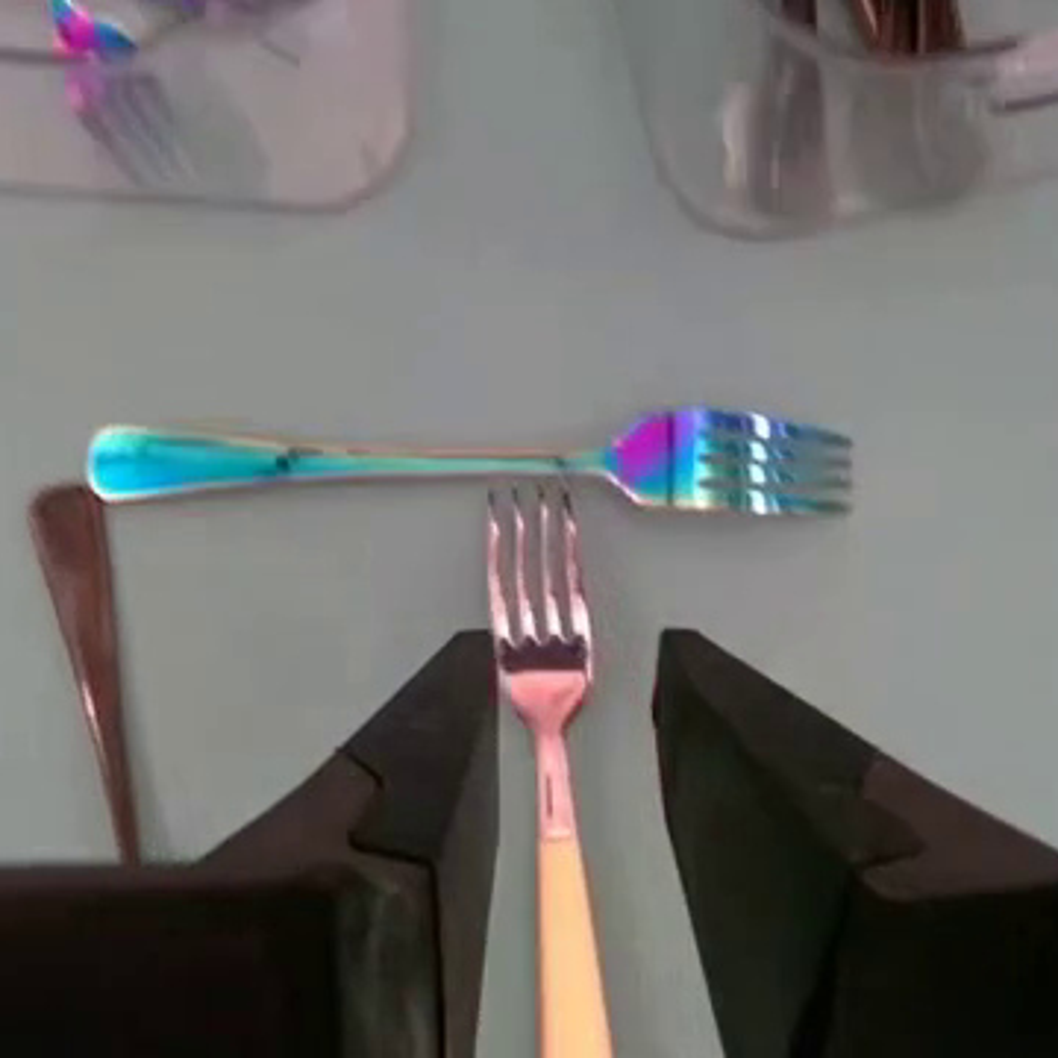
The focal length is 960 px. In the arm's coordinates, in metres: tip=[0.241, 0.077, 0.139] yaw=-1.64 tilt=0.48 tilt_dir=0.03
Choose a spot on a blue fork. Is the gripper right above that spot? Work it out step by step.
Blue fork: at (459, 459)
Going straight down, the gripper lands at: (550, 661)
Gap right in the picture ≈ -0.024 m
Gap up in the picture ≈ 0.053 m
Picture right, in the arm's axes = (cos(yaw), sin(yaw)) = (cos(-1.64), sin(-1.64)) = (-0.069, -0.998)
Picture up, in the arm's axes = (-sin(yaw), cos(yaw)) = (0.998, -0.069)
Move = gap right × picture right + gap up × picture up = -0.024 × (-0.069, -0.998) + 0.053 × (0.998, -0.069) = (0.055, 0.020) m
New position = tip + move = (0.241, 0.077) + (0.055, 0.020) = (0.296, 0.097) m
Length of the move = √(0.055² + 0.020²) = 0.059 m
Lined up (within 0.02 m)? 0.059 ≥ 0.02, so no
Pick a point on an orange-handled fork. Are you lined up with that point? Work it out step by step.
Orange-handled fork: at (545, 636)
Going straight down, the gripper lands at: (550, 661)
Gap right in the picture ≈ -0.001 m
Gap up in the picture ≈ 0.007 m
Picture right, in the arm's axes = (cos(yaw), sin(yaw)) = (cos(-1.64), sin(-1.64)) = (-0.069, -0.998)
Picture up, in the arm's axes = (-sin(yaw), cos(yaw)) = (0.998, -0.069)
Move = gap right × picture right + gap up × picture up = -0.001 × (-0.069, -0.998) + 0.007 × (0.998, -0.069) = (0.007, 0.001) m
New position = tip + move = (0.241, 0.077) + (0.007, 0.001) = (0.248, 0.078) m
Length of the move = √(0.007² + 0.001²) = 0.007 m
Lined up (within 0.02 m)? 0.007 < 0.02, so yes
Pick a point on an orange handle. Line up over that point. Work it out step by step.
Orange handle: at (568, 956)
Going straight down, the gripper lands at: (550, 661)
Gap right in the picture ≈ 0.004 m
Gap up in the picture ≈ -0.074 m
Picture right, in the arm's axes = (cos(yaw), sin(yaw)) = (cos(-1.64), sin(-1.64)) = (-0.069, -0.998)
Picture up, in the arm's axes = (-sin(yaw), cos(yaw)) = (0.998, -0.069)
Move = gap right × picture right + gap up × picture up = 0.004 × (-0.069, -0.998) + (-0.074) × (0.998, -0.069) = (-0.074, 0.001) m
New position = tip + move = (0.241, 0.077) + (-0.074, 0.001) = (0.167, 0.078) m
Length of the move = √((-0.074)² + 0.001²) = 0.074 m
Lined up before the move (within 0.02 m)? 0.074 ≥ 0.02, so no
